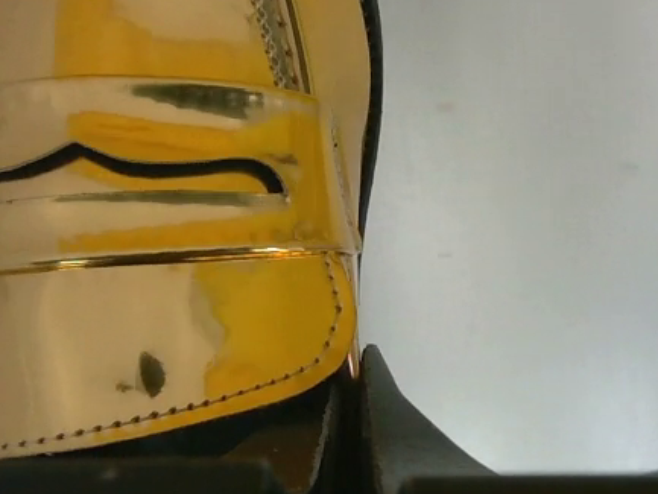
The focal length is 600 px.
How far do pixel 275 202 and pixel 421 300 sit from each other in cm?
15.8

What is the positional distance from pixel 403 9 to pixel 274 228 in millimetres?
141

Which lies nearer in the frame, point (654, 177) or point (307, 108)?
point (307, 108)

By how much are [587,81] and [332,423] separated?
18.6 centimetres

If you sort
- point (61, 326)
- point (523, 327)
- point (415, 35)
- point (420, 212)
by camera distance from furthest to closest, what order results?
point (523, 327)
point (420, 212)
point (415, 35)
point (61, 326)

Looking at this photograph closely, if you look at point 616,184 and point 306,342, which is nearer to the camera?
point 306,342

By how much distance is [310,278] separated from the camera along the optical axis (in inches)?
3.76

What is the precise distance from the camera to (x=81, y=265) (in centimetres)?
8.5

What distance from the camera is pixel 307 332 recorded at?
0.09m

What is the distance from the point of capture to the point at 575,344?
262 mm

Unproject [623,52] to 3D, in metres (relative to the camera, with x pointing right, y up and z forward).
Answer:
(0.111, 0.073, 0.222)

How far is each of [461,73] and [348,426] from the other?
15.7 centimetres

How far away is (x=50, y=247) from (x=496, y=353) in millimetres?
210

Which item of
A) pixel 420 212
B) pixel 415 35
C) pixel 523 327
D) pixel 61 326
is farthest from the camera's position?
pixel 523 327

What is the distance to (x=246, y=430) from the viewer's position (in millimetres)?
94

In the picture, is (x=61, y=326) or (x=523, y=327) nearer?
(x=61, y=326)

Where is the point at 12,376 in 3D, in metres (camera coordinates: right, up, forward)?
(-0.045, -0.018, 0.084)

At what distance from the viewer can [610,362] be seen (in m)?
0.27

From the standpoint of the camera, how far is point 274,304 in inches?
3.58

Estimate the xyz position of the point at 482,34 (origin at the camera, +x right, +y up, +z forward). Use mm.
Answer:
(54, 75, 212)

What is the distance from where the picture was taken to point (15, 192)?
0.293 ft

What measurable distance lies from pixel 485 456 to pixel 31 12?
0.840 feet

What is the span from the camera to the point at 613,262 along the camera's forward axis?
0.822ft
